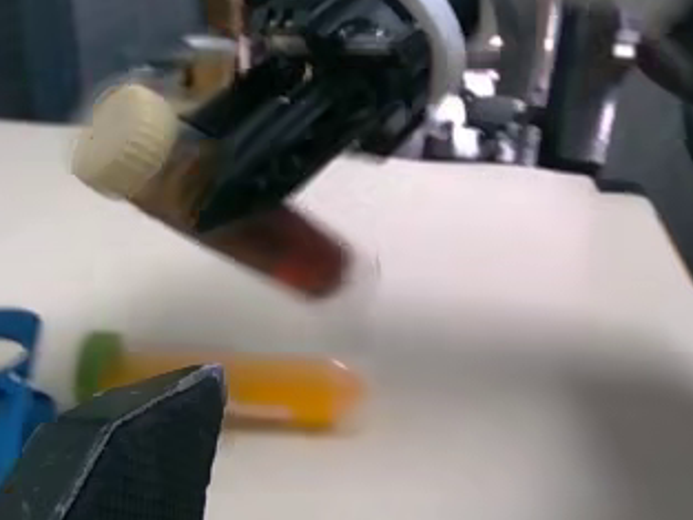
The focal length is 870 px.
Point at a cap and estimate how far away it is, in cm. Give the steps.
Position in the image: (129, 133)
Endpoints: (100, 192), (150, 91)
Size in pixels = sqrt((150 - 100)^2 + (192 - 91)^2) = 113 px
True size: about 3.4 cm
Depth = focal length * true size / size in pixels = 870 * 3.4 / 113 = 26.2 cm
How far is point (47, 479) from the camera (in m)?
0.068
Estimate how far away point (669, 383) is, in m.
0.410
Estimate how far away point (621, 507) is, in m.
0.328
